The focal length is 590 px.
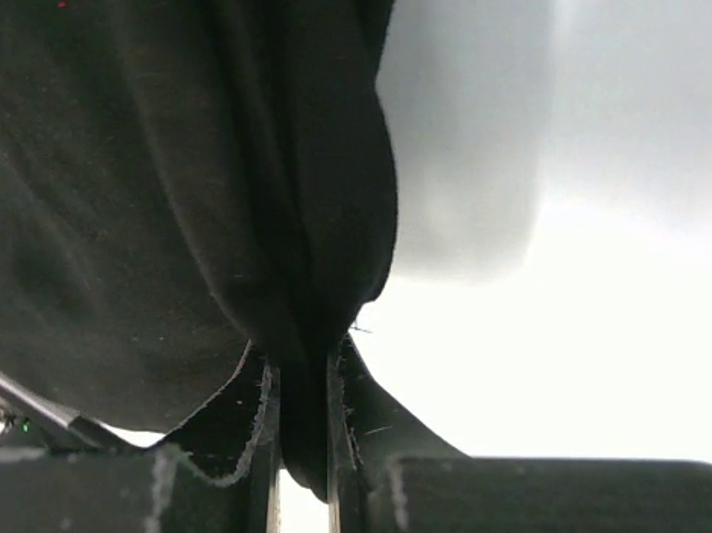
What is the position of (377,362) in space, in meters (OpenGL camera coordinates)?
(0.009, -0.039, -0.243)

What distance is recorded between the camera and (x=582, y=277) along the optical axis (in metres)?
0.17

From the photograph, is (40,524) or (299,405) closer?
(40,524)

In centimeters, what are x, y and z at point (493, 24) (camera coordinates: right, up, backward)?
(3.3, 5.9, -14.7)

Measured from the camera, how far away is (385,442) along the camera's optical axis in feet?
0.26

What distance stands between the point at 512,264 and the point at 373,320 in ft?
0.22

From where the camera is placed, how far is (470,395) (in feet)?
0.73

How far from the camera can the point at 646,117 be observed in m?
0.14

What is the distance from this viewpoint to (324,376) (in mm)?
109

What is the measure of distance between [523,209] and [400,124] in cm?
4.3

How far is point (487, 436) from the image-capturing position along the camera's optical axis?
0.23 meters

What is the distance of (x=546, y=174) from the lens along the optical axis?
0.528 feet

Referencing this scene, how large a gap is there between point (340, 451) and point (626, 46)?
4.40 inches

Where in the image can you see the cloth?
(155, 129)

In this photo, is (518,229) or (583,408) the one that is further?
(583,408)

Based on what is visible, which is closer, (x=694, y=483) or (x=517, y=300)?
(x=694, y=483)

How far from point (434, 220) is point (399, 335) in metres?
0.06

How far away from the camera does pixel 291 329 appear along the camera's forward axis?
0.430ft
